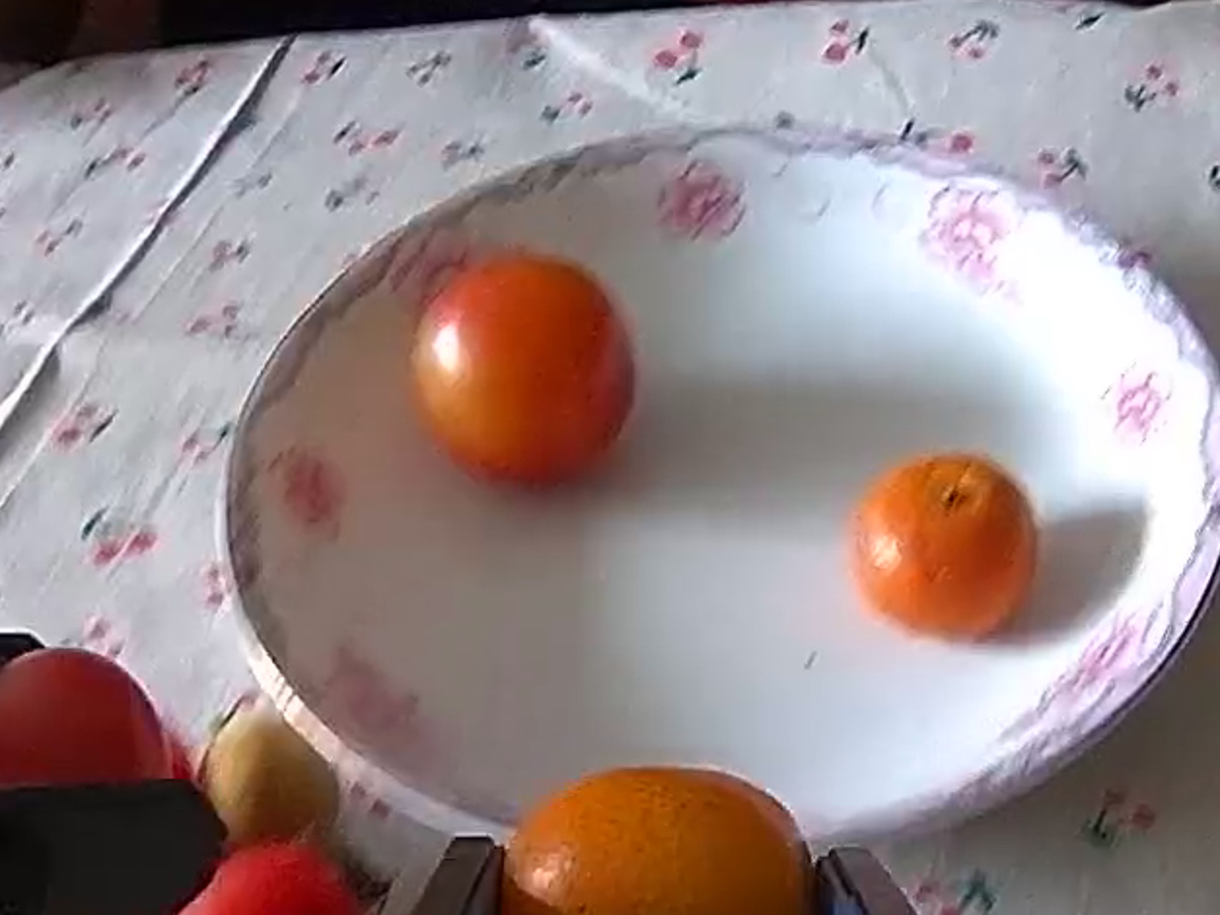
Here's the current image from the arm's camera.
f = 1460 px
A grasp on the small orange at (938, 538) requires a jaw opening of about 3.2cm.
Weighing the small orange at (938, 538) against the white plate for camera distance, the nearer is the small orange.
